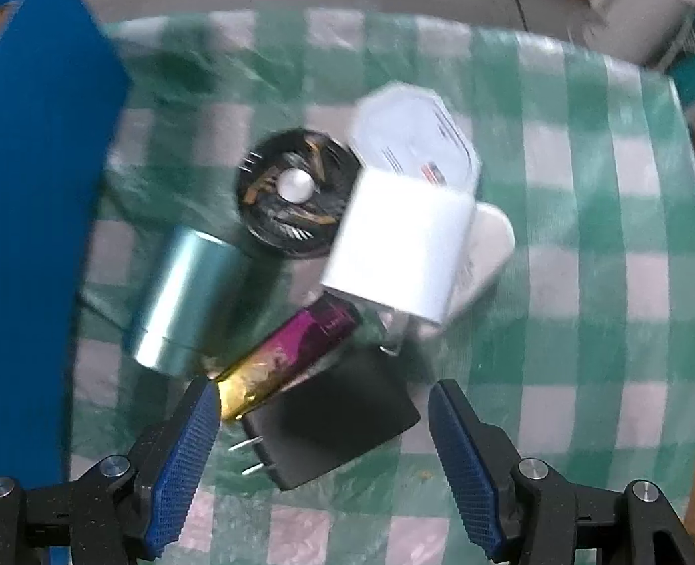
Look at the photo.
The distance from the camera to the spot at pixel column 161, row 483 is 69mm.
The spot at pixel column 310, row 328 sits 191mm from the camera.
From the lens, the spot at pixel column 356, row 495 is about 186mm away.
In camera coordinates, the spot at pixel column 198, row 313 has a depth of 166mm.
